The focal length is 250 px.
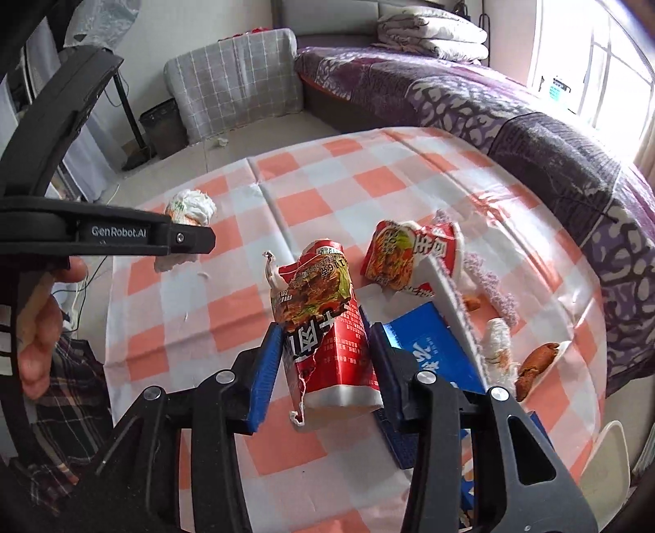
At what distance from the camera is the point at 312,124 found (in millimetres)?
1081

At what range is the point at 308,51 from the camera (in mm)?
943

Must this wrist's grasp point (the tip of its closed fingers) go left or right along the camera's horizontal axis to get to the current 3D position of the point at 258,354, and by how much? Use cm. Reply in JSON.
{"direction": "left", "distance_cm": 2.8}

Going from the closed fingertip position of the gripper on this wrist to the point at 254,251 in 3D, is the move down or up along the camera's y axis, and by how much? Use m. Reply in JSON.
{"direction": "up", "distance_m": 0.054}

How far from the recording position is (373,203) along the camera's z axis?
303 mm

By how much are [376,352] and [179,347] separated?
7.74 inches

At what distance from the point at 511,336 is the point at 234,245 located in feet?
1.015

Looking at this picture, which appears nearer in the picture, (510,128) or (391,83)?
(510,128)

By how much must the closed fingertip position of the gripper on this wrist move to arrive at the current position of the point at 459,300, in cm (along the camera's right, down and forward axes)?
(9.6, -1.3, 3.8)

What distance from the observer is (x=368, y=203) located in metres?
0.302

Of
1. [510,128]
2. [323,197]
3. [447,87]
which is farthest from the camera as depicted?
[447,87]

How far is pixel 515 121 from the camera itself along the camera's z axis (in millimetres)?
337

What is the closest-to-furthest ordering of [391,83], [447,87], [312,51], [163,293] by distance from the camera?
[163,293] → [447,87] → [391,83] → [312,51]

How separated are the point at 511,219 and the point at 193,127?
136.8cm

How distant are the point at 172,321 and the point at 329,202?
227 millimetres

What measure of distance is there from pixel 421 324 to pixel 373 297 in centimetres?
5.7

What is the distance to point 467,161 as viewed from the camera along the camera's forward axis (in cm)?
36.0

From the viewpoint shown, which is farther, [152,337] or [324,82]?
[324,82]

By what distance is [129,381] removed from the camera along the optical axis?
178 mm

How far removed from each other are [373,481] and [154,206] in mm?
458

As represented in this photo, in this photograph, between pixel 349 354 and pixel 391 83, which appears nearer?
pixel 349 354

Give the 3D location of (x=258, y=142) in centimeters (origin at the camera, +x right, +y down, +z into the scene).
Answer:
(-31.3, -56.5, 100.6)

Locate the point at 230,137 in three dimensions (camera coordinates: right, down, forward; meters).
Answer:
(-0.482, -0.645, 1.070)

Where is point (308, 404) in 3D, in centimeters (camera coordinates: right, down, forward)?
(-0.8, 5.7, 9.5)

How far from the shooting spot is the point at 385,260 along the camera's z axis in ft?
0.680

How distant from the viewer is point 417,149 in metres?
0.368

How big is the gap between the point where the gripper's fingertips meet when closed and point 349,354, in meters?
0.027
